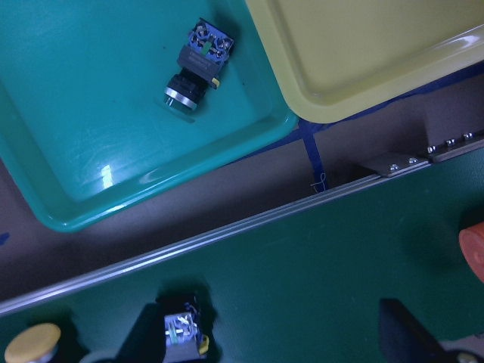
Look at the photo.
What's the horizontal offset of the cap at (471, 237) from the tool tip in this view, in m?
Something like 0.149 m right.

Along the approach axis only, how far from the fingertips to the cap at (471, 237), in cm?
9.0 cm.

